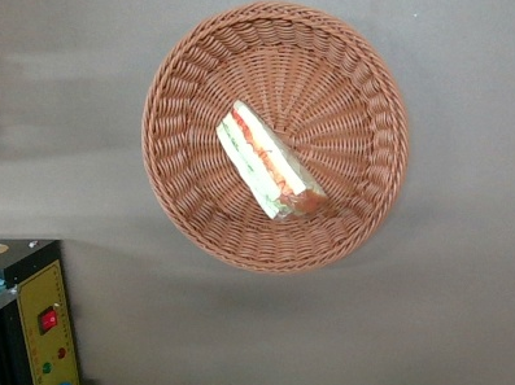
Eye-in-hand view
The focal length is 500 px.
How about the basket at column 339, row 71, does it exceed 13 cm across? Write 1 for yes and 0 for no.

1

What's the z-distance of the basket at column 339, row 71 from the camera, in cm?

56.6

